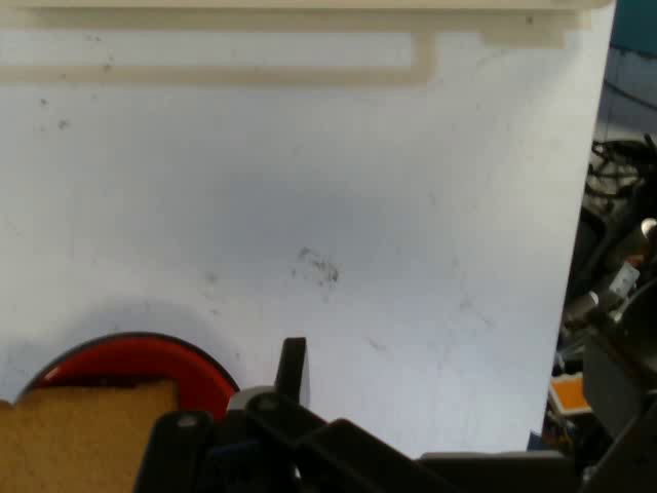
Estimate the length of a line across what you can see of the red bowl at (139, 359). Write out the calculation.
Real size ≈ 11.1 cm
Edge pixels: (61, 357), (234, 382)
Size in pixels = √((234 - 61)² + (382 - 357)²) = 175 px
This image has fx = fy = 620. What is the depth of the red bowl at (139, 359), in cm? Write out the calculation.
Depth = focal length × real size / size in pixels = 620 × 11.1 / 175 = 39.3 cm
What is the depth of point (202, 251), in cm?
44.8
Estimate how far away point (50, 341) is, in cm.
42.6
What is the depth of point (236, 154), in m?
0.469
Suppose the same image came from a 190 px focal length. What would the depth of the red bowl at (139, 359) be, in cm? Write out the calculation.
Depth = focal length × real size / size in pixels = 190 × 11.1 / 175 = 12.1 cm
